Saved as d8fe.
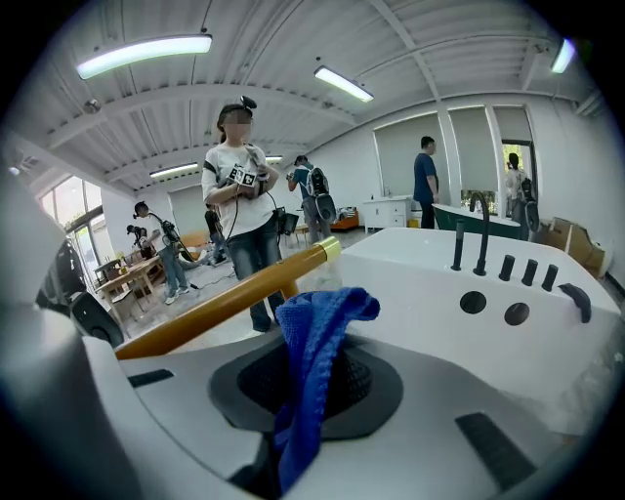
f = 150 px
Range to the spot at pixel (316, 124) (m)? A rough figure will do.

2.8

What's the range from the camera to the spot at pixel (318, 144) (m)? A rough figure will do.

3.7

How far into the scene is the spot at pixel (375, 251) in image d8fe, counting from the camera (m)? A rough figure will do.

0.8

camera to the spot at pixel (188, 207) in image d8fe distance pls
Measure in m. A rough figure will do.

3.7

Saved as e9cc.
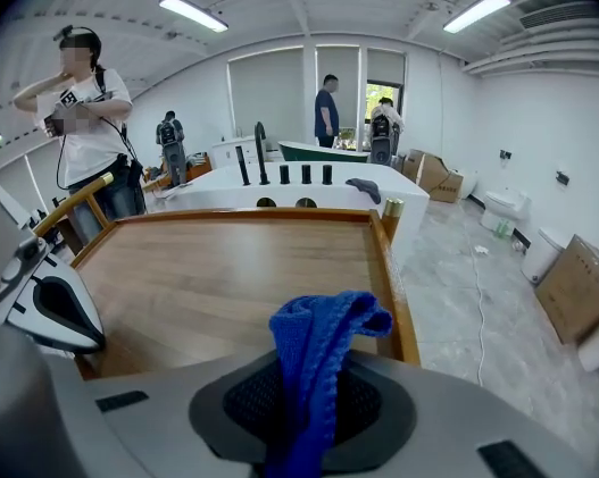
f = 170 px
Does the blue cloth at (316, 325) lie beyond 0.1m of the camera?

no

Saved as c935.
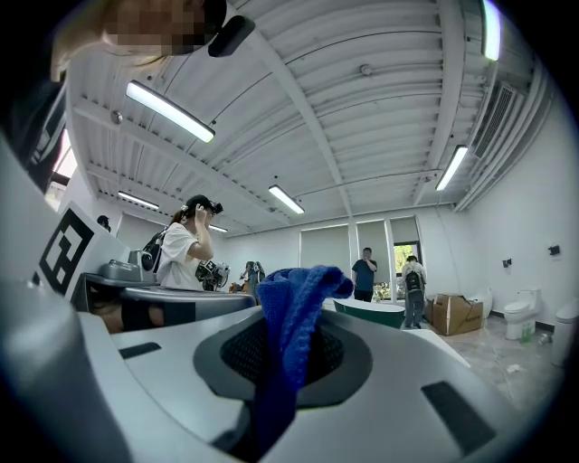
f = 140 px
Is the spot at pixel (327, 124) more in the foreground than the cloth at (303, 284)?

no

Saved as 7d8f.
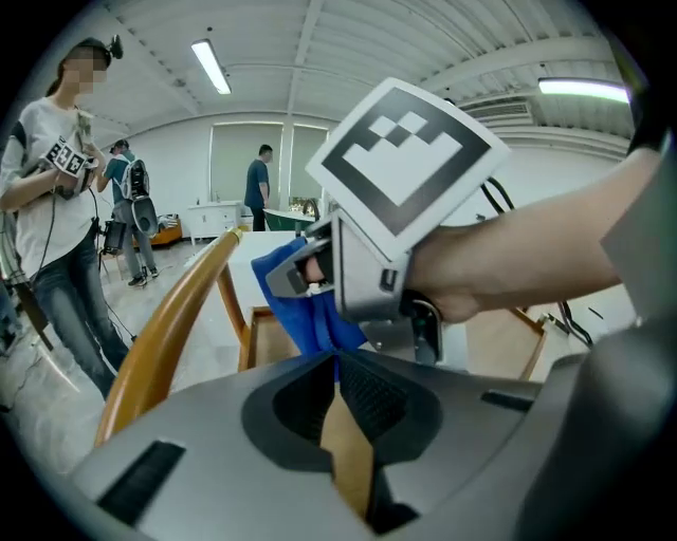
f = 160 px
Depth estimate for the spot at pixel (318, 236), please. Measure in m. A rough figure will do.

0.1

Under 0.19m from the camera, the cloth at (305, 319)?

yes

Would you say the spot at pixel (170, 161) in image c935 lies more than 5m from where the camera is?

no

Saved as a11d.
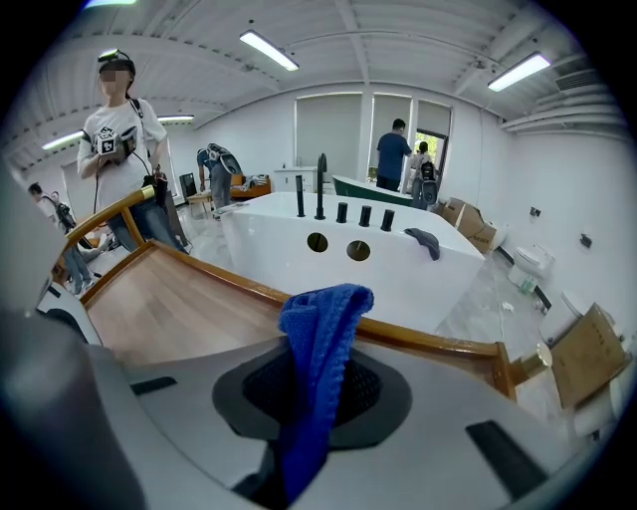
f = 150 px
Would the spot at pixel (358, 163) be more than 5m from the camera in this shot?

no

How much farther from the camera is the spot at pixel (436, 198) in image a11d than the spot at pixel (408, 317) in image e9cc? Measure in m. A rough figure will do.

2.0

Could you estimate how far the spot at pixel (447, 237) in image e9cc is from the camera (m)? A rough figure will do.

1.4

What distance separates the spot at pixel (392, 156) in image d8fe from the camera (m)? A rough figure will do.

2.7

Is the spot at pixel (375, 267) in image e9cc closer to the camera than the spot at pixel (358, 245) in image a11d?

yes

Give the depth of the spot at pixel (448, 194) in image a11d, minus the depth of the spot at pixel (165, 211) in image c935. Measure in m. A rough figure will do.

-1.3

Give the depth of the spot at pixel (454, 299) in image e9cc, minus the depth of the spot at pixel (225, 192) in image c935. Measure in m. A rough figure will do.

-2.1

